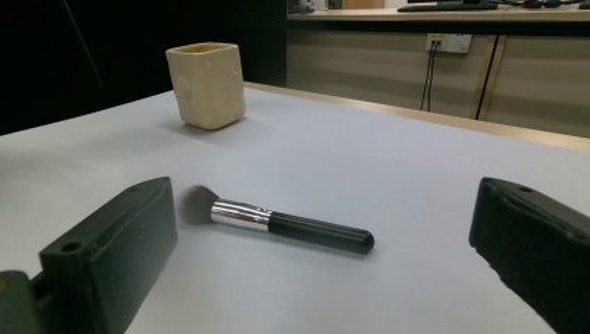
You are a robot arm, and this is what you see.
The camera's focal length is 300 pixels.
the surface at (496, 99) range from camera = 1296 millimeters
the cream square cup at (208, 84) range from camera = 402 millimeters
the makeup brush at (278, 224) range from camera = 234 millimeters
